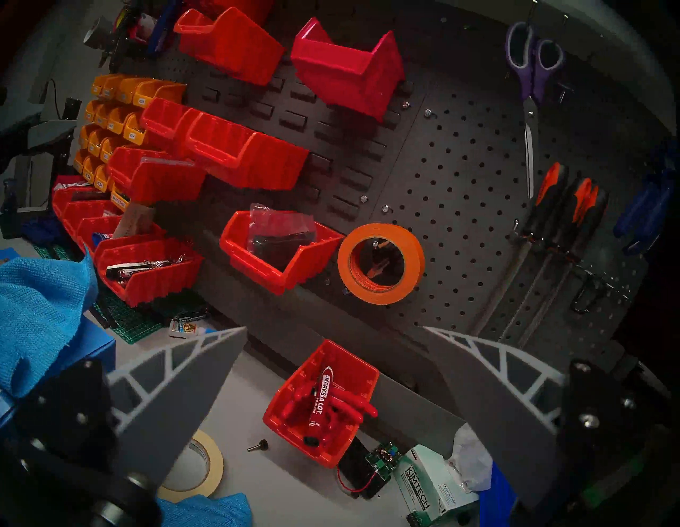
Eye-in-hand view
In this image, the depth of the surface at 231,225 is roughly 0.312 m.
Behind the surface at 450,344, at a greater camera distance, sits the surface at 350,506, by 0.236 m.
From where the picture was taken, the surface at 480,475 is about 0.325 m away.
The surface at 574,326 appears at a camera distance of 0.316 m.
The picture puts the surface at 327,429 at a depth of 0.292 m.
The picture puts the surface at 391,18 at a depth of 0.346 m.
